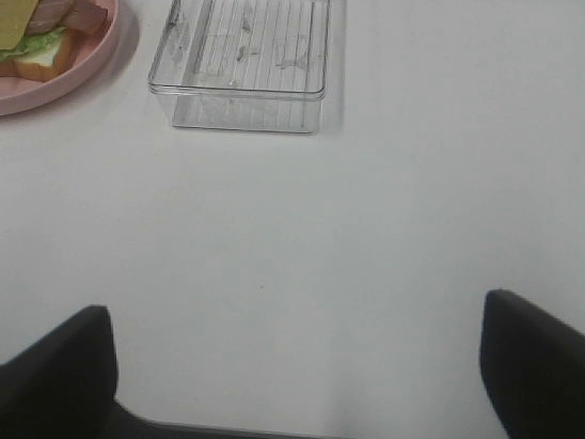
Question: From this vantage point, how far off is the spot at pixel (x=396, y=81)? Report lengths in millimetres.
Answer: 448 millimetres.

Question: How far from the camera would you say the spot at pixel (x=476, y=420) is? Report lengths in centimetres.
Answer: 30.8 centimetres.

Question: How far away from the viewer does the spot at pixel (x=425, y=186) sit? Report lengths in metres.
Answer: 0.391 metres.

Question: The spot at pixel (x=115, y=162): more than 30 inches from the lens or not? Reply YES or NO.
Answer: NO.

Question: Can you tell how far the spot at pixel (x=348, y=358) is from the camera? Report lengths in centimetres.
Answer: 32.6 centimetres.

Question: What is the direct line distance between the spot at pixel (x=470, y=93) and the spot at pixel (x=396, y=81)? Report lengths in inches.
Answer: 2.4 inches.

